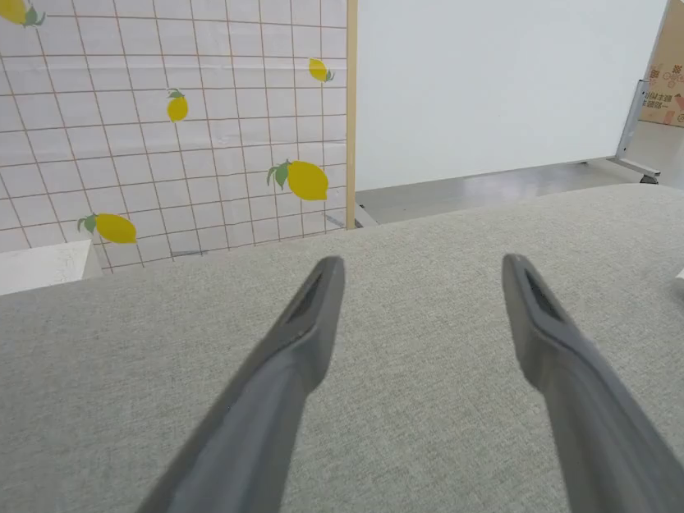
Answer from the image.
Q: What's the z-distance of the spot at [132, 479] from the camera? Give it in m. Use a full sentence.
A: The camera sees the spot at [132, 479] at a depth of 0.162m.
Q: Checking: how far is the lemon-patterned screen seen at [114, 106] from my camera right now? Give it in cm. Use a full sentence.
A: From the viewpoint of this photo, the lemon-patterned screen seen at [114, 106] is 65.1cm away.
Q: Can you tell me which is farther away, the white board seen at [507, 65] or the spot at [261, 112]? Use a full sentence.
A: Of the white board seen at [507, 65] and the spot at [261, 112], the more remote from the camera is the white board seen at [507, 65].
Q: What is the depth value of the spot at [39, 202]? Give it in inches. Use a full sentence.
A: The estimated depth of the spot at [39, 202] from the camera is 27.1in.
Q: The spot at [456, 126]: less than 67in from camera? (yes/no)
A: yes
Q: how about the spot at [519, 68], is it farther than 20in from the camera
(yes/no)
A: yes
